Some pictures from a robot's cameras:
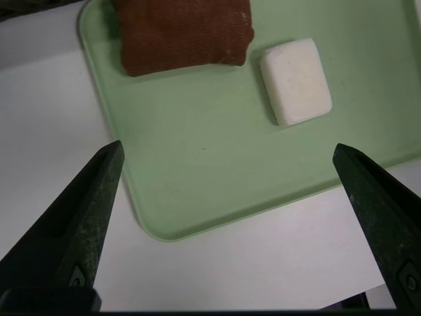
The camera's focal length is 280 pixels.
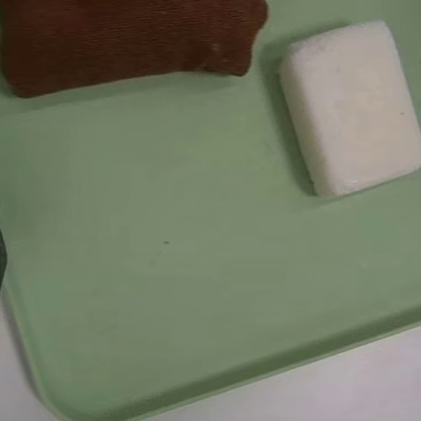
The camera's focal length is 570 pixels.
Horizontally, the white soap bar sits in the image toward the right.
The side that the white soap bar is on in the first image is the right.
